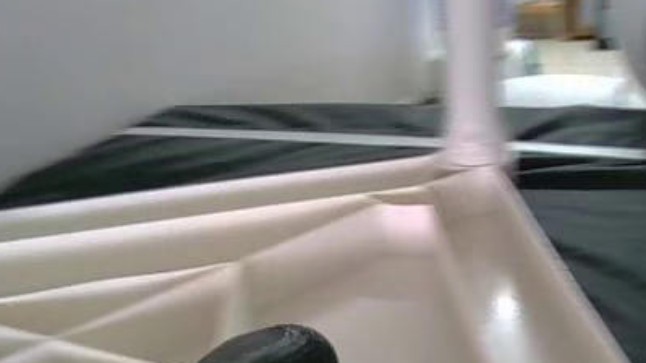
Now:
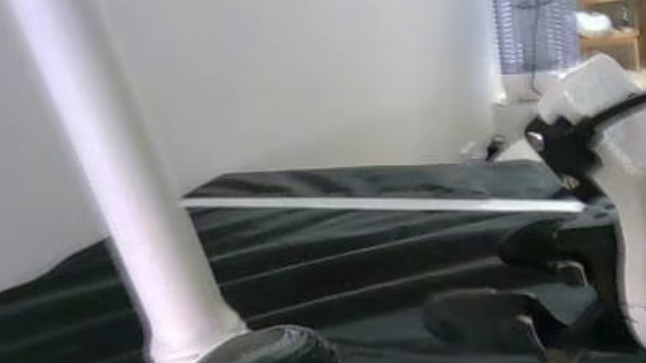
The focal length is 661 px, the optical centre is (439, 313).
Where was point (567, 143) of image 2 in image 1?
moved
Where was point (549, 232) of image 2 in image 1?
moved
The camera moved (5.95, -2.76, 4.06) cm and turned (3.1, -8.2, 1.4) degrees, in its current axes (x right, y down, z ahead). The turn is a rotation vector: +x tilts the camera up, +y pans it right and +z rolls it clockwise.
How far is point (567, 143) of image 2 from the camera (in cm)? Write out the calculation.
Same point in image 1: it moved, so can't triangulate
Depth by eye ≈ 22.7 cm
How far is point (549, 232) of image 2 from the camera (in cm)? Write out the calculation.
Same point in image 1: it moved, so can't triangulate
Depth by eye ≈ 27.7 cm
